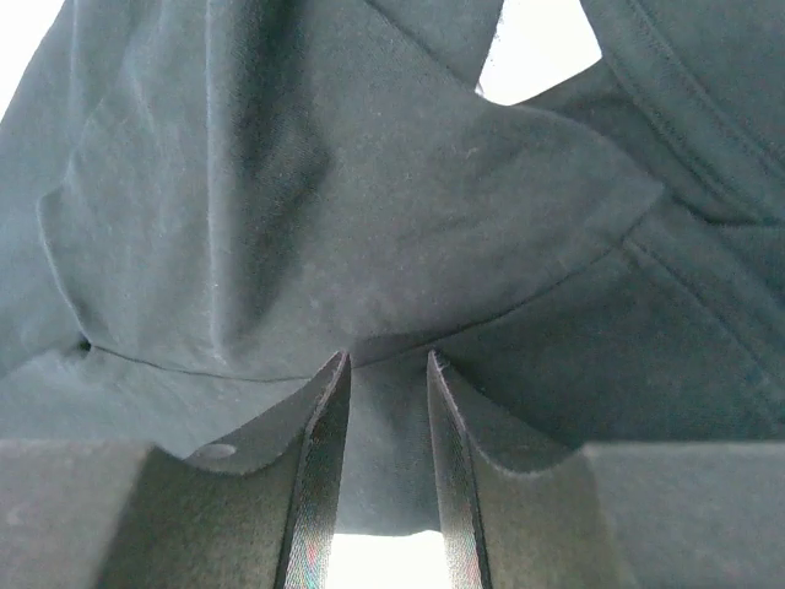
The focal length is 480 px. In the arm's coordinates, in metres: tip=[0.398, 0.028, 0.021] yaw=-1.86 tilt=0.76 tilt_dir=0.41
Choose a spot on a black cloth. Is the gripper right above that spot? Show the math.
Black cloth: pixel (252, 187)
Where the gripper would land: (395, 357)
Error right in the image ≈ -0.049 m
Error up in the image ≈ 0.050 m
Image right, in the arm's axes = (cos(yaw), sin(yaw)) = (cos(-1.86), sin(-1.86)) = (-0.285, -0.958)
Image up, in the arm's axes = (-sin(yaw), cos(yaw)) = (0.958, -0.285)
Move = error right × image right + error up × image up = -0.049 × (-0.285, -0.958) + 0.050 × (0.958, -0.285) = (0.062, 0.033) m
Goal = tip + move = (0.398, 0.028) + (0.062, 0.033) = (0.460, 0.061) m
Length of the move = √(0.062² + 0.033²) = 0.070 m
Lined up (within 0.02 m)? 0.070 ≥ 0.02, so no
